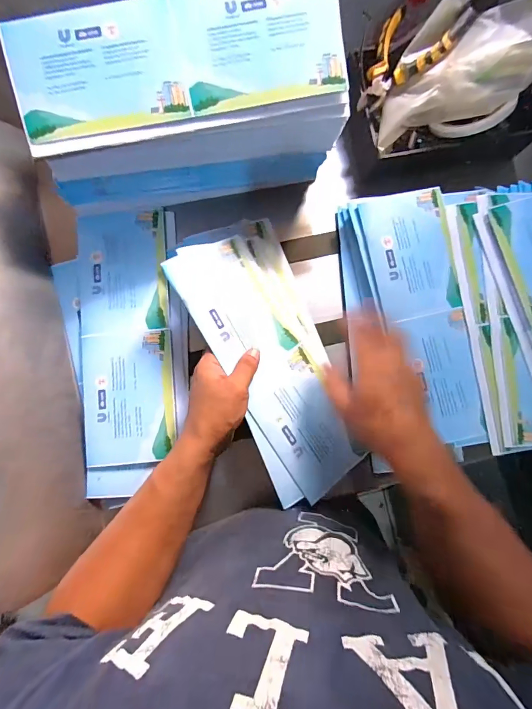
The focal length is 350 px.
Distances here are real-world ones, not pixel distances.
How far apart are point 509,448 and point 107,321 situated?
499 mm

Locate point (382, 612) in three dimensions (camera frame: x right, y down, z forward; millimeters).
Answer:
(82, 181, 248)

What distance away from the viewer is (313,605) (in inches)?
9.77

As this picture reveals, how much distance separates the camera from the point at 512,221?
42.8cm

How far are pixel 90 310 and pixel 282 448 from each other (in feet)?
0.924

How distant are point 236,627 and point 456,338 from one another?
0.375 meters

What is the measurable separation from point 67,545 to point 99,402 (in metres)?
0.159

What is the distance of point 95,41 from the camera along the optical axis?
12.66 inches

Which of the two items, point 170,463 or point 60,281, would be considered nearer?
point 170,463

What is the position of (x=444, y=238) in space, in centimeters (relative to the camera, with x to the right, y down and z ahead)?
(22.0, -14.3, 43.6)

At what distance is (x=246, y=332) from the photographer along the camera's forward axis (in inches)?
16.02

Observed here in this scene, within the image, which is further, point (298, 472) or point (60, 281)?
point (60, 281)

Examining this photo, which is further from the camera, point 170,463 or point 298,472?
point 298,472

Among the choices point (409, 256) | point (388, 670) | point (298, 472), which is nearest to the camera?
point (388, 670)

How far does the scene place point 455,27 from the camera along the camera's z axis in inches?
16.10

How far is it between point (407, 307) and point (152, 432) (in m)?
0.340

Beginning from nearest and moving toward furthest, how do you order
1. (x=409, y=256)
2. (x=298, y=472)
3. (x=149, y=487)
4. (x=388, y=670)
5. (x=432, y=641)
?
(x=388, y=670), (x=432, y=641), (x=149, y=487), (x=298, y=472), (x=409, y=256)

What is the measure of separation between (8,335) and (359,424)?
389 mm

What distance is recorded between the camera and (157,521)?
33.0cm

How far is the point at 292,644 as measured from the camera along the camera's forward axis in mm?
215

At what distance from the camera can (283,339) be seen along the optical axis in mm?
427

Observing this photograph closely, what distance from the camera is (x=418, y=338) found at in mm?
429

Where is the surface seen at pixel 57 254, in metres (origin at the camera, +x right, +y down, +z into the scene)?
(-0.261, -0.125, 0.442)
